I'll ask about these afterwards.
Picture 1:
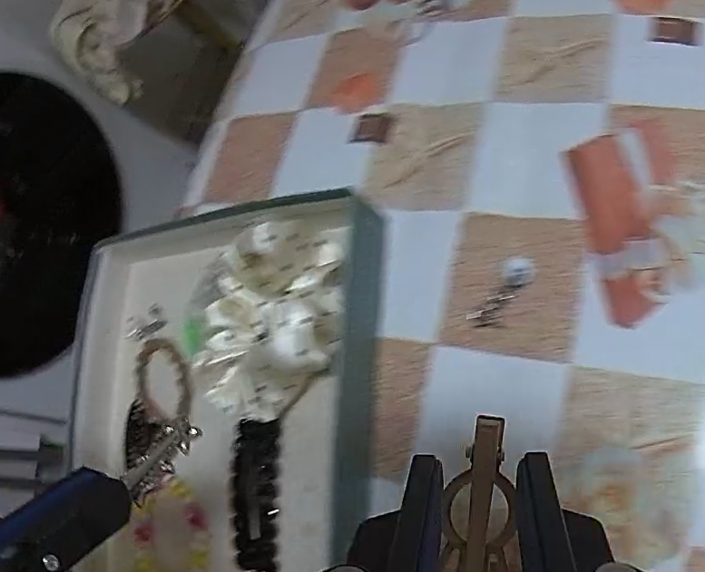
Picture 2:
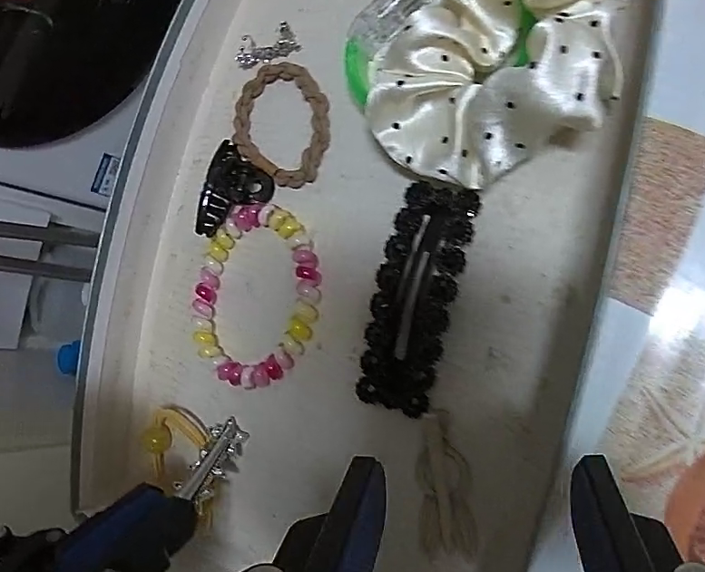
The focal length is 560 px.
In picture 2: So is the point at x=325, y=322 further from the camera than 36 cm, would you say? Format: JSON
{"answer": false}
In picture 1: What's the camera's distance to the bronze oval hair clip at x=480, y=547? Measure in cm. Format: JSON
{"answer_cm": 11.7}
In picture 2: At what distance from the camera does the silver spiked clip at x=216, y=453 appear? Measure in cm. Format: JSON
{"answer_cm": 22.4}
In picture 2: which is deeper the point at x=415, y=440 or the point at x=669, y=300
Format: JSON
{"answer": "point at x=415, y=440"}
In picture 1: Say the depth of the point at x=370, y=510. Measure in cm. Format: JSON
{"answer_cm": 24.4}
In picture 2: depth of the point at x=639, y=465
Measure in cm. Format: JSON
{"answer_cm": 15.6}
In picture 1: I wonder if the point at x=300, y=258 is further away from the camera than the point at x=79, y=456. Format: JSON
{"answer": false}
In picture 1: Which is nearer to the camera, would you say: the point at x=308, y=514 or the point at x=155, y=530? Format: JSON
{"answer": "point at x=308, y=514"}
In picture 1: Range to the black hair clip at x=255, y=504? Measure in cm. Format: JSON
{"answer_cm": 26.5}
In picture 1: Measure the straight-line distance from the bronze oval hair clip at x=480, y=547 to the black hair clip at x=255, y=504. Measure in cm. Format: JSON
{"answer_cm": 17.4}
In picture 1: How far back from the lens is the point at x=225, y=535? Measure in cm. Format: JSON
{"answer_cm": 27.6}
